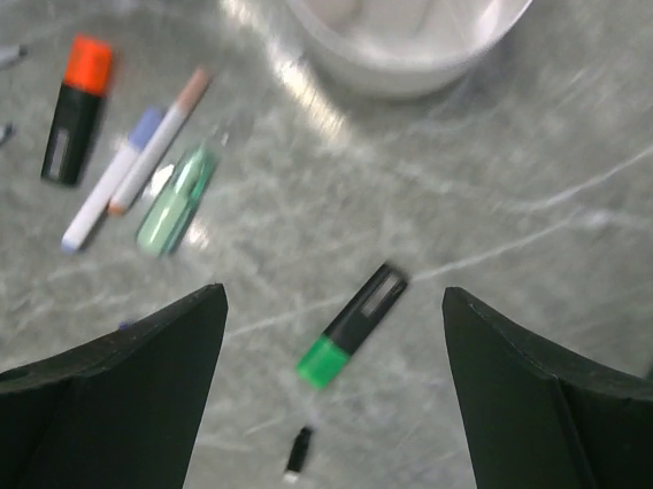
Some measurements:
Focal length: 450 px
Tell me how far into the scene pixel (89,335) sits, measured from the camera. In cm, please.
It's roughly 35.4 cm from the lens.
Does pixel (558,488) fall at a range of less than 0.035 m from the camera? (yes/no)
No.
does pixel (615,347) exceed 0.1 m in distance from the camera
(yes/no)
Yes.
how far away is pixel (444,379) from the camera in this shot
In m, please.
Roughly 0.343 m from the viewpoint.
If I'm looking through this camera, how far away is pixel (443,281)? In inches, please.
The depth is 13.3 in.
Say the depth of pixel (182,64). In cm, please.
I'd estimate 33.5 cm.
